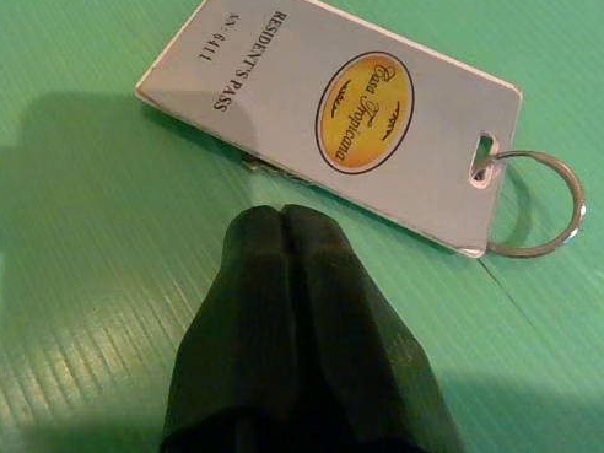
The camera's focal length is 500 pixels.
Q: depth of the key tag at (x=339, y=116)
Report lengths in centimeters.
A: about 11.2 centimeters
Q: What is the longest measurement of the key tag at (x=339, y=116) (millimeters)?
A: about 101 millimeters
